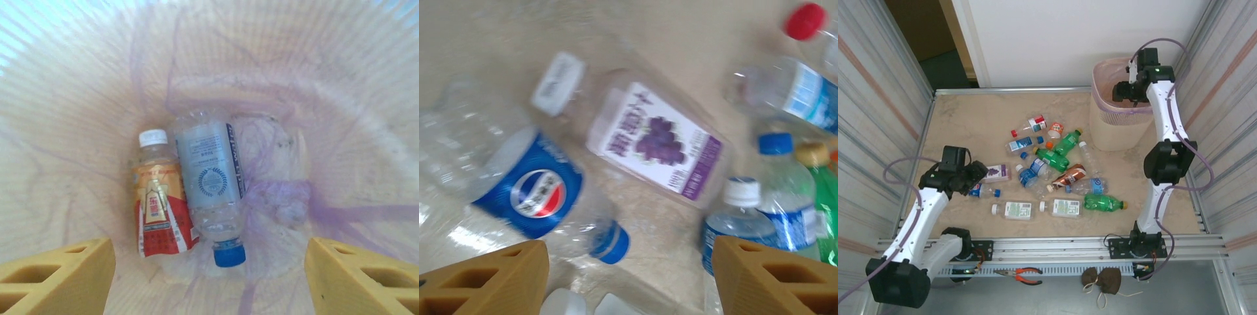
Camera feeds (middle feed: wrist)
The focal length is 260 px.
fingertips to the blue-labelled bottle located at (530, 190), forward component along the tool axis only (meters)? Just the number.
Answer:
0.042
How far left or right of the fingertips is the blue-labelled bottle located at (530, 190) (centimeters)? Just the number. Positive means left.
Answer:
+5.0
